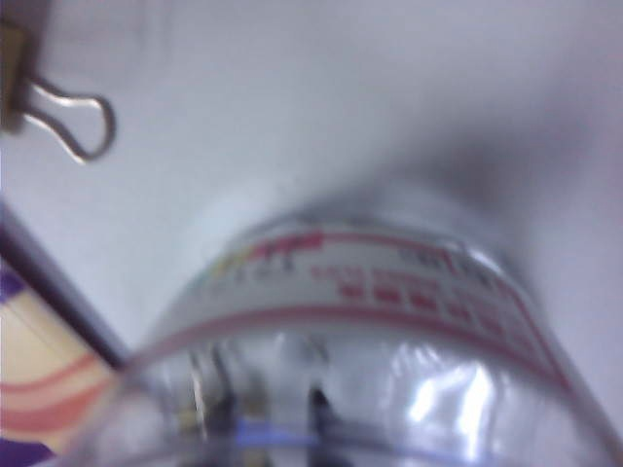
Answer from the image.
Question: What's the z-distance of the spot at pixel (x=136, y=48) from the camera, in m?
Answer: About 0.087 m.

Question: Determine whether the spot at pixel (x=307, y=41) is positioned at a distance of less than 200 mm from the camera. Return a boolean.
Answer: true

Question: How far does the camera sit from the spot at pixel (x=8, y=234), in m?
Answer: The camera is 0.106 m from the spot at pixel (x=8, y=234).

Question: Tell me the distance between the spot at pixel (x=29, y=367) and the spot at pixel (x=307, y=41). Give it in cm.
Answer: Approximately 10.6 cm.

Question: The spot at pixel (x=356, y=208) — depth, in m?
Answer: Roughly 0.095 m from the viewpoint.

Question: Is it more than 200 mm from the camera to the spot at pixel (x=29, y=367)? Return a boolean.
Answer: false

